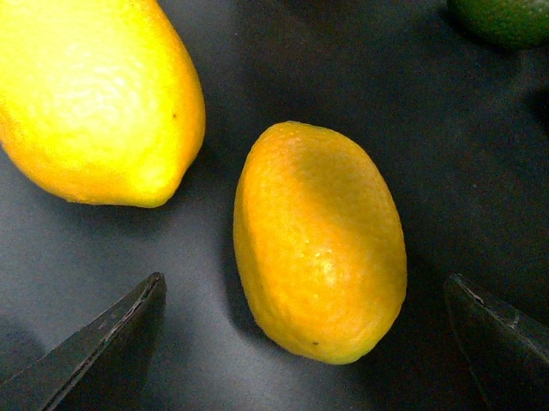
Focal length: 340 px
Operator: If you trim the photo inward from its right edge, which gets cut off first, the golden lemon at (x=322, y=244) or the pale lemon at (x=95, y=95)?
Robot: the golden lemon
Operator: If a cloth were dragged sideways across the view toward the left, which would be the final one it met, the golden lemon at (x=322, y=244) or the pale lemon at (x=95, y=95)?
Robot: the pale lemon
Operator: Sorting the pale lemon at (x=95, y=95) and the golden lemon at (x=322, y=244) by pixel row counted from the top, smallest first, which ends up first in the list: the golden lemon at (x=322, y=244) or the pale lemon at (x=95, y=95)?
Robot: the pale lemon
